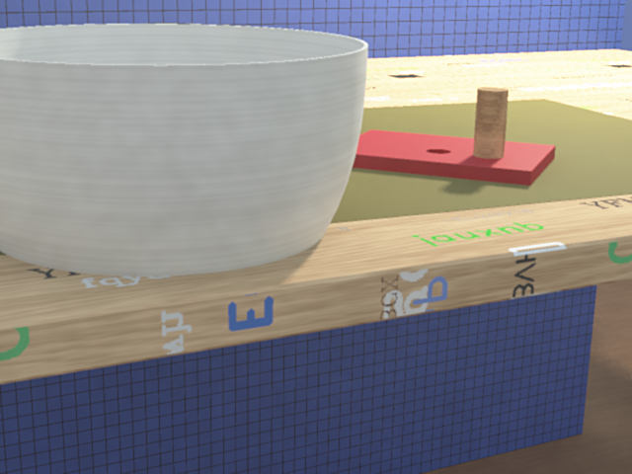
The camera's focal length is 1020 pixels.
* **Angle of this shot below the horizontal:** 16°
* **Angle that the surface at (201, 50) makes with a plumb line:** 2°
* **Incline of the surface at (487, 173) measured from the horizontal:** 90°
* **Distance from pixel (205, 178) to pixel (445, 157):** 328 mm
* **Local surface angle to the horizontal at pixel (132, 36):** 89°
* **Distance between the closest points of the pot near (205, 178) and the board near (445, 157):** 99 mm
